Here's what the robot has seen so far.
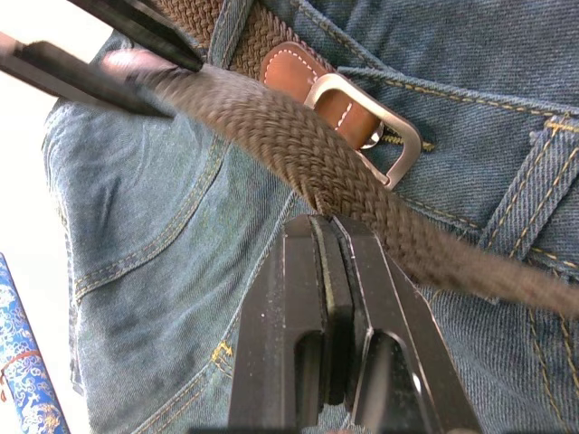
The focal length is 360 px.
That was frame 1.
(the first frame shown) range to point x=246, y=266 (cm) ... 18.9
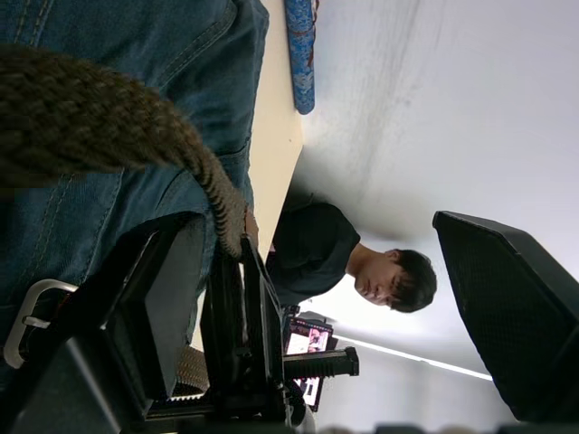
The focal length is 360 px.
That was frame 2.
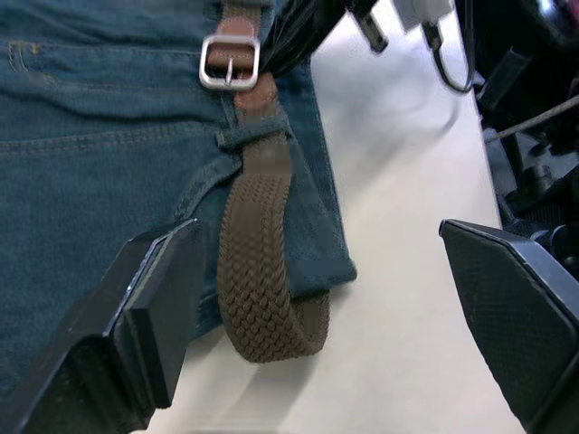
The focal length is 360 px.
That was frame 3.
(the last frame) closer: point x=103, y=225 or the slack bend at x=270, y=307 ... slack bend at x=270, y=307
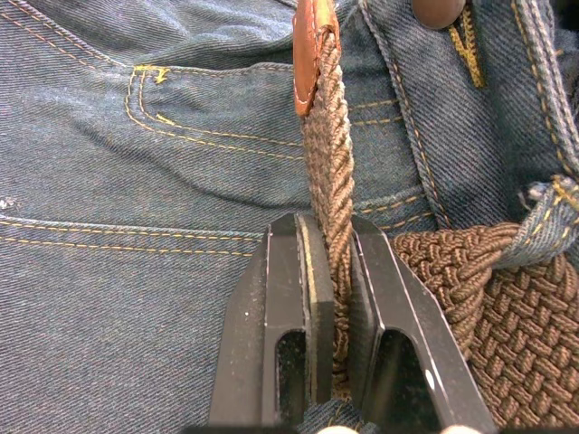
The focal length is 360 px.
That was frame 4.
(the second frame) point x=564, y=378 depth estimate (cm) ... 5.9
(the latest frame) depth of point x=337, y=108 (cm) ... 6.9
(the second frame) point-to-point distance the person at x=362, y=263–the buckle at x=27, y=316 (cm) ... 88.2
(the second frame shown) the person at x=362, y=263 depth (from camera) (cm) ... 98.6
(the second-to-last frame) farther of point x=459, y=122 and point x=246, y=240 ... point x=459, y=122
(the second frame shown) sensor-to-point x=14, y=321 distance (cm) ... 17.2
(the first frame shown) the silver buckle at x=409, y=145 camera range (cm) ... 12.4
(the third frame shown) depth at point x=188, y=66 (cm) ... 25.7
